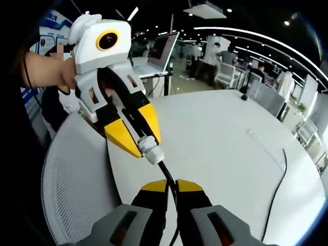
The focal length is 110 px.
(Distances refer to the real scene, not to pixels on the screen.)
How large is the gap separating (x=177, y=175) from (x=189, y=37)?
18.478 feet

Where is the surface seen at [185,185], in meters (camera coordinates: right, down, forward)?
(0.016, 0.053, 0.089)

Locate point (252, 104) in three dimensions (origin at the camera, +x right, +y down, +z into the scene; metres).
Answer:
(0.735, -0.204, 0.727)

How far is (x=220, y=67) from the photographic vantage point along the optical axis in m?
2.166

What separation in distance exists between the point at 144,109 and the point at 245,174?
360 mm

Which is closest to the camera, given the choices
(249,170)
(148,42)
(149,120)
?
(149,120)

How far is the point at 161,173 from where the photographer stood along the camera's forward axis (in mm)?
275

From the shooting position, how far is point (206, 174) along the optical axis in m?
0.278

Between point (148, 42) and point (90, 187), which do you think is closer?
point (90, 187)

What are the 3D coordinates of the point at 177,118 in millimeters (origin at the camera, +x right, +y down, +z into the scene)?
(37, -38, 467)

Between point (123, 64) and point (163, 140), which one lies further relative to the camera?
point (163, 140)

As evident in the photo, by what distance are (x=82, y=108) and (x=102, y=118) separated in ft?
0.100

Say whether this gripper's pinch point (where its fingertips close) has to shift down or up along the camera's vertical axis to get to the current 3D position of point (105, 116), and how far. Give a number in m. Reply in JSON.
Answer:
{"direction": "up", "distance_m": 0.074}

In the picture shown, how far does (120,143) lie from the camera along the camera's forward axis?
0.334 ft

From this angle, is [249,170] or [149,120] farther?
[249,170]

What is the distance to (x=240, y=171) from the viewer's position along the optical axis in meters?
0.278

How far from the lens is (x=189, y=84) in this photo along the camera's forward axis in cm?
305.3

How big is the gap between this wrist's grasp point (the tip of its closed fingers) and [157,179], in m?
0.157

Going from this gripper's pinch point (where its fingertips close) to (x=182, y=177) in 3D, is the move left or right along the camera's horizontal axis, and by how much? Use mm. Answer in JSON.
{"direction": "right", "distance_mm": 33}

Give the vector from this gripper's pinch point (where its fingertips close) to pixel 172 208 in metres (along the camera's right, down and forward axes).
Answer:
(0.007, 0.127, 0.078)

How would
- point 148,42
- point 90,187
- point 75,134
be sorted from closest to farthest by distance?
point 90,187, point 75,134, point 148,42

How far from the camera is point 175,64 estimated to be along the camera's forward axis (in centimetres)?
427.4

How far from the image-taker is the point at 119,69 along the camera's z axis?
125 mm

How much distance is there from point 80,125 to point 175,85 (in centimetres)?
288.1

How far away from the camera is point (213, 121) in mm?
474

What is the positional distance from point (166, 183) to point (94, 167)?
0.824 ft

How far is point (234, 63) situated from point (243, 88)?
87.7 cm
